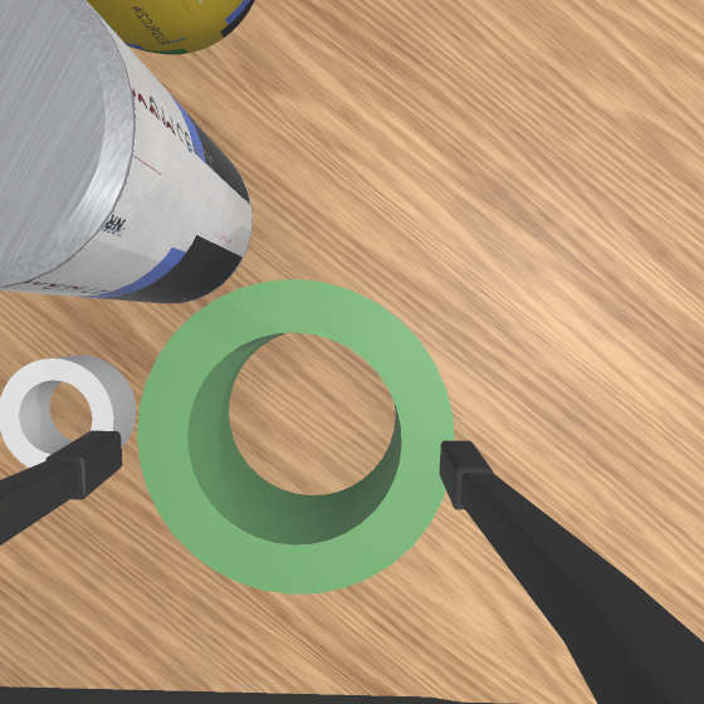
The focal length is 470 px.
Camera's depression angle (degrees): 85
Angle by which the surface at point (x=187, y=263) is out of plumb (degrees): 0
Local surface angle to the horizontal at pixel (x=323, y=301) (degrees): 0
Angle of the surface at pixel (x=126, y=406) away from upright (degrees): 0
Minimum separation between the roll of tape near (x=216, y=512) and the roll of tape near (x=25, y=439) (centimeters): 2.5
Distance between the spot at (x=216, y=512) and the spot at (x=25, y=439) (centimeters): 9.8
